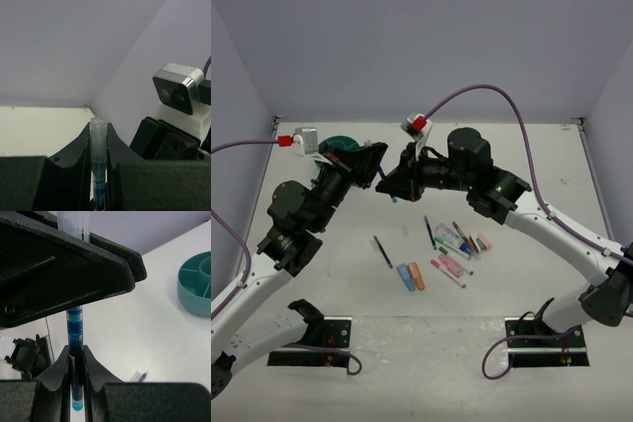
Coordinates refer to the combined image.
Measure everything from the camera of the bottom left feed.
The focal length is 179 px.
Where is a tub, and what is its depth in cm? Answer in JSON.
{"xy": [198, 303], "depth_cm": 41.2}
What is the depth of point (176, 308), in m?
0.498
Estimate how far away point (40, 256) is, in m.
0.083
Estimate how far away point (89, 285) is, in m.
0.078
